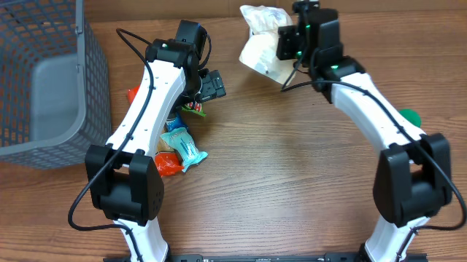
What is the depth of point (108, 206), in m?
0.498
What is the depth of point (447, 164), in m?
0.461
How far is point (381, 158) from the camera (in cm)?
46.8
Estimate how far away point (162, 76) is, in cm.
54.0
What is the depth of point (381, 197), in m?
0.509
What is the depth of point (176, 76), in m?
0.548
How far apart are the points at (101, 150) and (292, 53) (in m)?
0.472
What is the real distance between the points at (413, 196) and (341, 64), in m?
0.270
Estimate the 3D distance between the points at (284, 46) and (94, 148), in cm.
46.5
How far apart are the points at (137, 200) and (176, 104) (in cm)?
31.2
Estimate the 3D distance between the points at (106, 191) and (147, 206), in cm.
6.2
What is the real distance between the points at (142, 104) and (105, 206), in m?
0.163
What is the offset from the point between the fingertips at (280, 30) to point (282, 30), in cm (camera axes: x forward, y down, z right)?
-2.1, 0.6, 0.1
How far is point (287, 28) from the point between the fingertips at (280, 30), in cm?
8.0
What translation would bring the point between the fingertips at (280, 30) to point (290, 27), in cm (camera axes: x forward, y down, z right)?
-7.9, 1.7, 1.0
